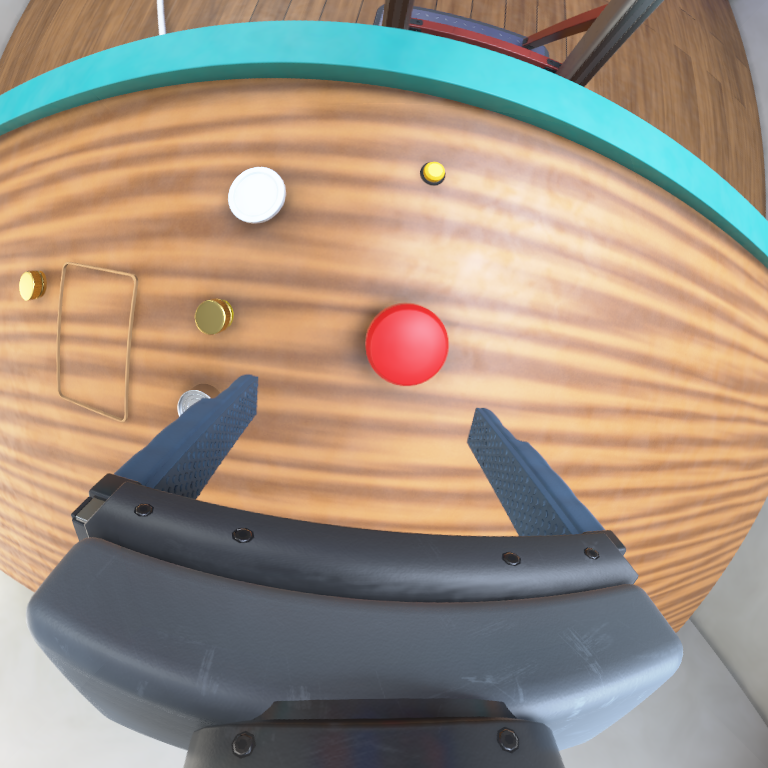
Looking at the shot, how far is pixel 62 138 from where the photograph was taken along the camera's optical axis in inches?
9.61

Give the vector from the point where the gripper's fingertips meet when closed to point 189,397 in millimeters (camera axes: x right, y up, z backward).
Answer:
(-192, 2, -127)

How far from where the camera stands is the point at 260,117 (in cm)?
27.5

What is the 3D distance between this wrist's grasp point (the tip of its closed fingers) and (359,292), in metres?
0.166

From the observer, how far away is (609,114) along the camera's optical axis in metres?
0.253

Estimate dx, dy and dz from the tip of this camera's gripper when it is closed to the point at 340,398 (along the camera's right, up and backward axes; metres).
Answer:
(-0.034, 0.001, -0.158)

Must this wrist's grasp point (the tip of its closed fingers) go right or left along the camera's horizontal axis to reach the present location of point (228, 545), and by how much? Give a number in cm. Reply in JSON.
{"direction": "left", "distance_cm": 2.0}

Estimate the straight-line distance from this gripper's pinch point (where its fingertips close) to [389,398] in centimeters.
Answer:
16.2

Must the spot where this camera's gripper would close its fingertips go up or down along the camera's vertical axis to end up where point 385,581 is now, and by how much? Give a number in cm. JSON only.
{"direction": "down", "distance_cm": 2.2}

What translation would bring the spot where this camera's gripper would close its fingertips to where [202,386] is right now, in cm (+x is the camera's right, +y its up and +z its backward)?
(-18.1, 1.3, -13.6)

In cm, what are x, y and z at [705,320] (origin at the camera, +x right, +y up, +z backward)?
(46.4, 9.2, -36.3)

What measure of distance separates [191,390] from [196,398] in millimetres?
11

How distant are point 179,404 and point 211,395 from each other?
0.039 meters

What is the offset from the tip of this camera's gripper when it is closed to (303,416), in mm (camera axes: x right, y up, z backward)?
(-74, -18, -162)

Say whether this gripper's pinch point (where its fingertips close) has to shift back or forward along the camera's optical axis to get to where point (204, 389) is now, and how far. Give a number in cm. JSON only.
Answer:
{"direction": "forward", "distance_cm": 13.1}

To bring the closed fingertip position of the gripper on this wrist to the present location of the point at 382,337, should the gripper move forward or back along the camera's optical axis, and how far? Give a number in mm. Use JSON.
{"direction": "forward", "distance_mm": 98}

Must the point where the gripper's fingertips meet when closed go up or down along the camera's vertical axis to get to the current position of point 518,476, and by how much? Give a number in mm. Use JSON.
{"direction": "down", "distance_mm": 24}

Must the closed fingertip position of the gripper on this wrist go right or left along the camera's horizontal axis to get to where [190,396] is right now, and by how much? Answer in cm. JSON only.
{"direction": "left", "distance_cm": 19.0}

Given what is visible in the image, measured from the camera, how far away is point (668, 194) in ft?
1.020
